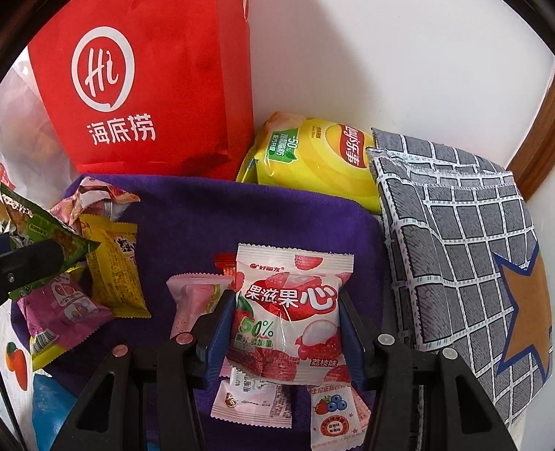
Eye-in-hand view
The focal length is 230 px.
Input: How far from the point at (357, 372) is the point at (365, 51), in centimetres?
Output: 27.9 centimetres
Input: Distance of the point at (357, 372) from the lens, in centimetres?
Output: 6.6 centimetres
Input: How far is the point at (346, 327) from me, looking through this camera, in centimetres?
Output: 8.7 centimetres
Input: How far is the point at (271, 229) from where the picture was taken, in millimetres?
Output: 188 millimetres
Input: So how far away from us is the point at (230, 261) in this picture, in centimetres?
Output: 15.8 centimetres
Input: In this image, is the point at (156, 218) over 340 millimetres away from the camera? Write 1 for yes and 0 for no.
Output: 0
